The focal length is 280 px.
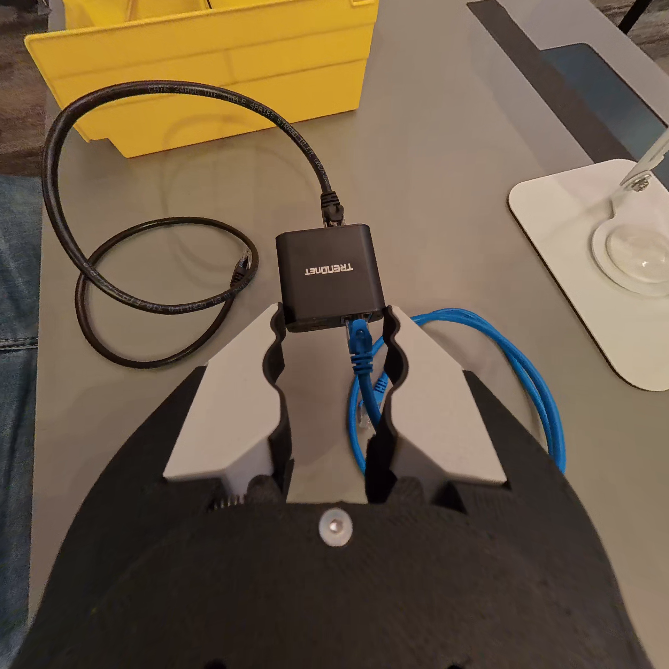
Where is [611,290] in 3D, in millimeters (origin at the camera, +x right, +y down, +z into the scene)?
(252, -40, 255)

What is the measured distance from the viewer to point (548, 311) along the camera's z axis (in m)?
0.25

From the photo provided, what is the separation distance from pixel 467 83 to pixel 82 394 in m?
0.53

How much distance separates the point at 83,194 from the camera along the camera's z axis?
284mm

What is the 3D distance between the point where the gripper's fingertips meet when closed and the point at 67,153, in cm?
37.1

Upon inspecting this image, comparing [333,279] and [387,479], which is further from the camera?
[387,479]

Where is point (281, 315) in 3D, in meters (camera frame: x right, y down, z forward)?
(-0.023, -0.008, 0.123)

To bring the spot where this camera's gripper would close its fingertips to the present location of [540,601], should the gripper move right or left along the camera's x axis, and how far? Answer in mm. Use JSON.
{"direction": "right", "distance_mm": 30}

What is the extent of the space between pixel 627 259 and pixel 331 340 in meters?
0.28

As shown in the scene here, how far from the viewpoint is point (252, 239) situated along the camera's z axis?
0.890 ft

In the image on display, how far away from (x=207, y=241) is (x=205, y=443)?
250 millimetres

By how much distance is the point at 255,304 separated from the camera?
249 mm

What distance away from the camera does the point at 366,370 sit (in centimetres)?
14.3

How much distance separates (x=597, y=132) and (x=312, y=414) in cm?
45.3

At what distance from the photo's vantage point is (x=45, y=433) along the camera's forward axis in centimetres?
21.1

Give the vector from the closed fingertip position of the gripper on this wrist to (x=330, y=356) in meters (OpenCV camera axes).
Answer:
(-0.004, 0.033, 0.082)

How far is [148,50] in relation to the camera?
224 millimetres

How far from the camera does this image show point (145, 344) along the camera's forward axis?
235 mm

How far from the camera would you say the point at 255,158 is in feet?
1.00

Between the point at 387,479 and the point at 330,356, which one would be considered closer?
the point at 387,479

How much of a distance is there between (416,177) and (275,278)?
0.19 metres

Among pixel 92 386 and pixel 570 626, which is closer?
pixel 570 626

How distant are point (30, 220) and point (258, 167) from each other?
244 mm

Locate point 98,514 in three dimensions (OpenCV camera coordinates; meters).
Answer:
(-0.046, 0.035, 0.055)

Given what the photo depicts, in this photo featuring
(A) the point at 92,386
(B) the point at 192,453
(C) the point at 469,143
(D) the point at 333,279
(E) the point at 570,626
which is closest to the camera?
(E) the point at 570,626

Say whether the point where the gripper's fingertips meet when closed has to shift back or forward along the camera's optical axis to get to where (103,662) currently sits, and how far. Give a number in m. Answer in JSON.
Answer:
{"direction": "back", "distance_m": 0.116}

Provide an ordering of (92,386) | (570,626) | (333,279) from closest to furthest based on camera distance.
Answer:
(570,626), (333,279), (92,386)
